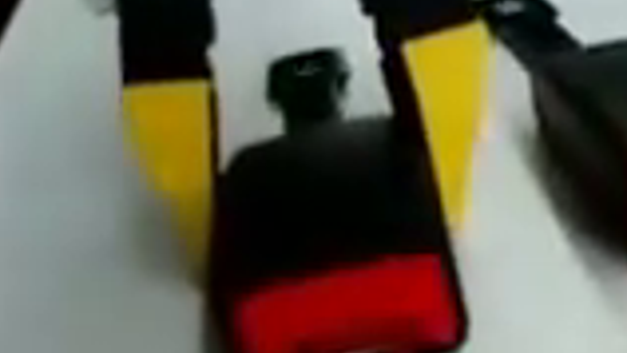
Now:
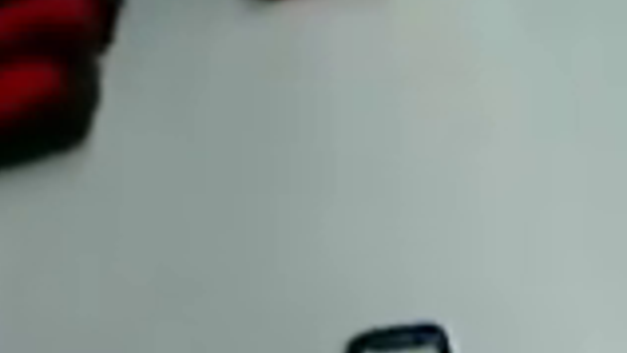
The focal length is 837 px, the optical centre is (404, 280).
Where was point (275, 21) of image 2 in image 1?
out of view
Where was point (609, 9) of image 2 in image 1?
out of view
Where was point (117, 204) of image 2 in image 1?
out of view
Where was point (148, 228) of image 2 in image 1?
out of view
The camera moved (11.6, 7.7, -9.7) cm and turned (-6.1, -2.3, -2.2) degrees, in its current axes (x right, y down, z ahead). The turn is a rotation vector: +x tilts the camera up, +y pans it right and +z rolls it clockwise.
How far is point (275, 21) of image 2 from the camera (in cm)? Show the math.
Same point in image 1: out of view, so can't triangulate
Estimated depth ≈ 27.2 cm
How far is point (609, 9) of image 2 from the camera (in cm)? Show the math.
Same point in image 1: out of view, so can't triangulate
Estimated depth ≈ 25.4 cm
